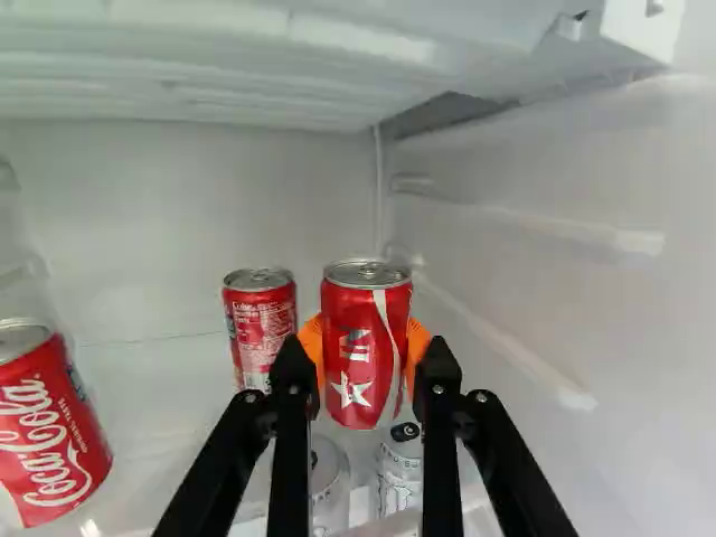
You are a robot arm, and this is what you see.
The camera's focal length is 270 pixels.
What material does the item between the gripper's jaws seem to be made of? Metal
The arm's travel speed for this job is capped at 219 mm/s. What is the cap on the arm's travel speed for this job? 219 mm/s
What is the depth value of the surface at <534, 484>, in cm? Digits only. 8.7
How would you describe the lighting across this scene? Bright and fairly even
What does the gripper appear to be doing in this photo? It is picking up or placing a drink can inside a refrigerator.
